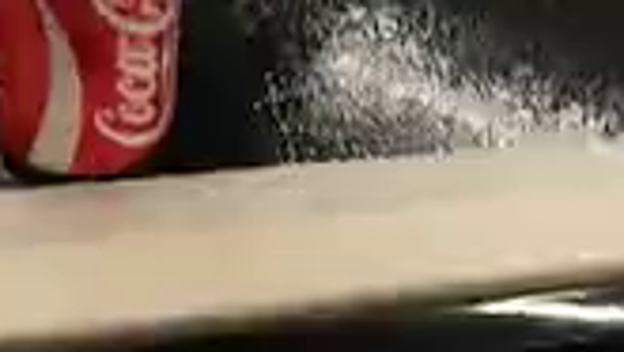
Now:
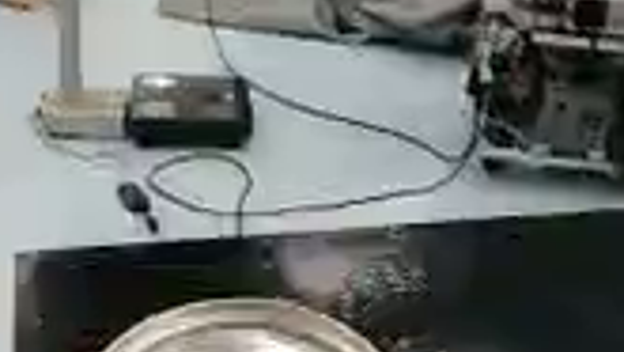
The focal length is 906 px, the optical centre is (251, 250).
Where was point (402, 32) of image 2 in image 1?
out of view
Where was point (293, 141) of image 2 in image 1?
out of view
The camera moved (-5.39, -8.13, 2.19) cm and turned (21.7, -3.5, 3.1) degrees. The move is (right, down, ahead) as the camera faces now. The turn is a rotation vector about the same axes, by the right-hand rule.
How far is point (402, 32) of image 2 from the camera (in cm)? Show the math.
In image 1: out of view, so can't triangulate
Depth by eye ≈ 320.9 cm
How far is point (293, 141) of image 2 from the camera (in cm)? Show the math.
In image 1: out of view, so can't triangulate
Depth by eye ≈ 260.3 cm
